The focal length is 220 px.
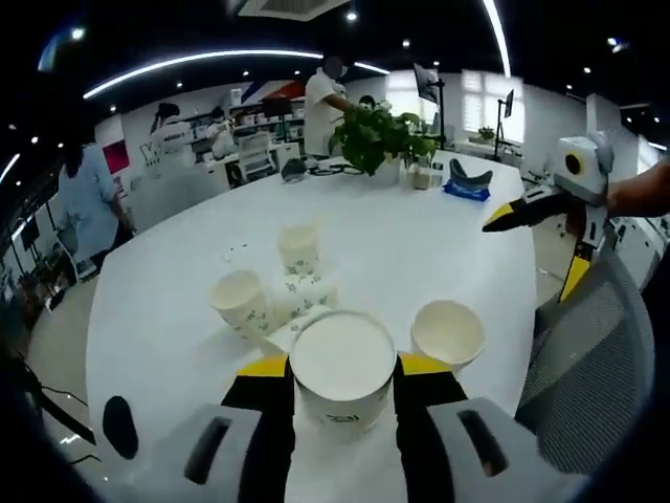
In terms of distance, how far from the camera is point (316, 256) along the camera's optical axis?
0.36 m

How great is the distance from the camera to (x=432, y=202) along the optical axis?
651 mm

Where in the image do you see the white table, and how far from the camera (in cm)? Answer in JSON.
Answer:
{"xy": [157, 314], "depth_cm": 31.6}

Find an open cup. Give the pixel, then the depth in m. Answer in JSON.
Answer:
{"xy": [446, 332], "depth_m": 0.180}

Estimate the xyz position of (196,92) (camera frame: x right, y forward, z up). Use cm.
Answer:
(-334.6, 332.7, 367.0)

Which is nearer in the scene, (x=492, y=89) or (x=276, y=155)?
(x=276, y=155)

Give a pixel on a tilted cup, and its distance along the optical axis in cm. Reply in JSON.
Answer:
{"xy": [241, 302], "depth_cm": 23.4}

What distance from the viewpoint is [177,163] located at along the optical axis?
163.8 centimetres

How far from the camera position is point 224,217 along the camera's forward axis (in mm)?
694

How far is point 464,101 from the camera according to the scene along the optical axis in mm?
3906

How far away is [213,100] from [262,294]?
581.2 centimetres

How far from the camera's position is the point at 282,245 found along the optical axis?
1.110 feet

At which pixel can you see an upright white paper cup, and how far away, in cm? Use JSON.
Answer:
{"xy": [344, 355], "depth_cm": 9.6}

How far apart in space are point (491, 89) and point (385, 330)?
6175mm

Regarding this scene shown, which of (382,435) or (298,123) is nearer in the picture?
(382,435)

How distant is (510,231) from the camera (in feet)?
1.57

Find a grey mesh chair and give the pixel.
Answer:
(586, 346)

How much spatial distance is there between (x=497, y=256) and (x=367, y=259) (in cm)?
29.3

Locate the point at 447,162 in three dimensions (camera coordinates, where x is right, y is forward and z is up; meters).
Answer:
(0.676, 1.196, 0.550)

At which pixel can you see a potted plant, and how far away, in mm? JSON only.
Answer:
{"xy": [377, 136], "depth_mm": 654}

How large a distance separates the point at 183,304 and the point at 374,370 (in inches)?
16.23

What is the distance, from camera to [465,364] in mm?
145

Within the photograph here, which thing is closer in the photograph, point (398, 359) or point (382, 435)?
point (398, 359)
